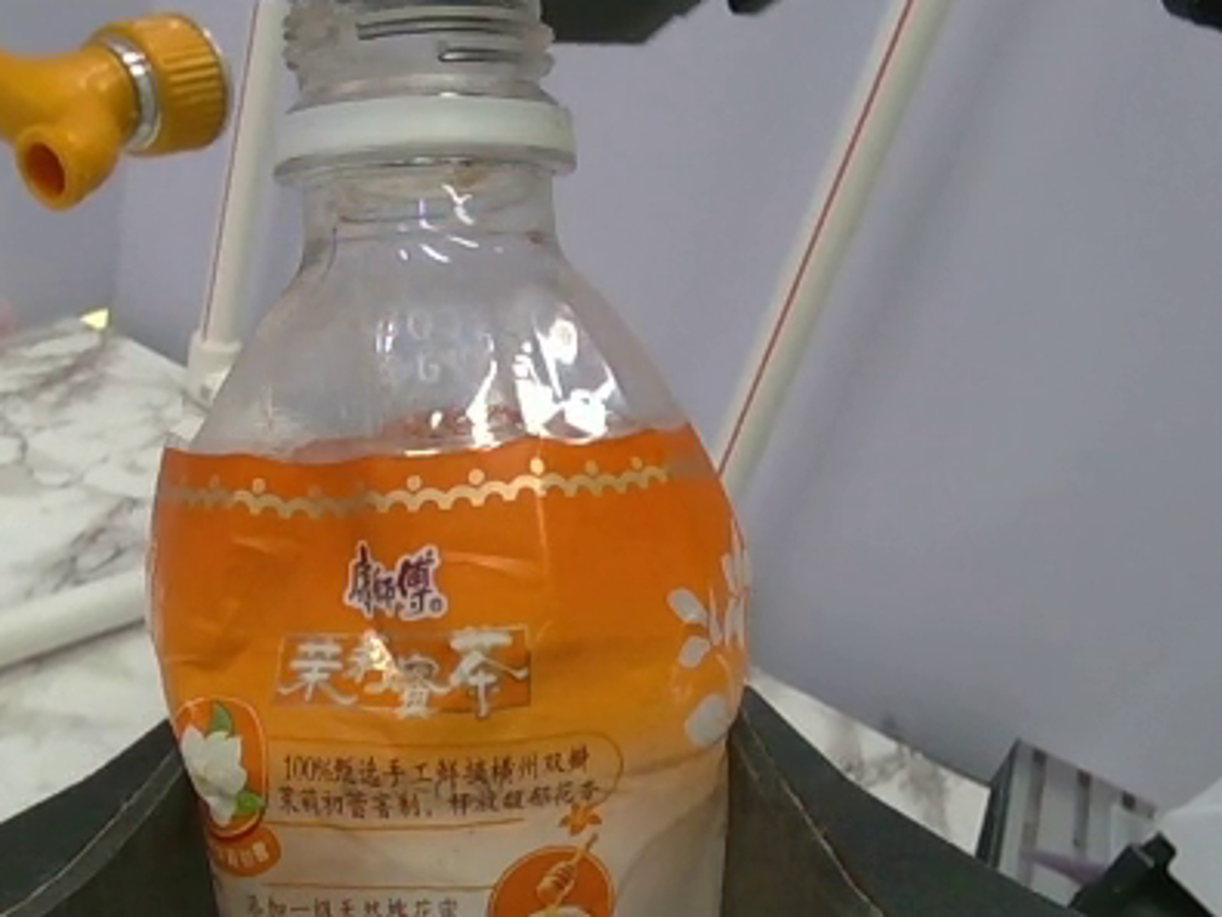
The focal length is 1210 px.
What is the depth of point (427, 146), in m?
0.108
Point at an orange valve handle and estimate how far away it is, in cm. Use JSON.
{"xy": [140, 91], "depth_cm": 33.2}
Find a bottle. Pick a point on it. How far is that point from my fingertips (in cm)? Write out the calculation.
Where the fingertips would meet: at (483, 715), depth ≈ 14.9 cm
Bottle: at (448, 563), depth ≈ 10.2 cm
Forward = object depth − fingertip depth = 10.2 − 14.9 = -4.7 cm
Right of the fingertips ≈ -0.1 cm
Down from the fingertips ≈ -1.9 cm
Distance = √(forward² + right² + down²) = √((-4.7)² + (-0.1)² + (-1.9)²) = 5.1 cm
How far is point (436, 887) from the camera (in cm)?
10.7
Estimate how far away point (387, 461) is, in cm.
10.4
